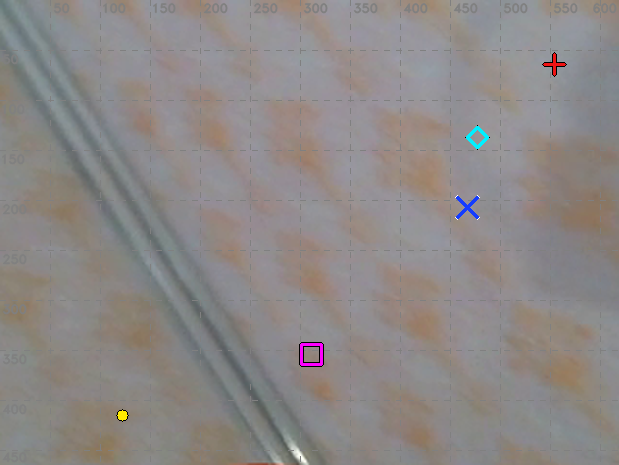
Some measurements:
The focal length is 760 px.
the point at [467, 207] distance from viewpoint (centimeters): 37.6
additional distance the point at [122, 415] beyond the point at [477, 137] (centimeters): 22.3
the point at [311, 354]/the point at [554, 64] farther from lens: point at [311, 354]
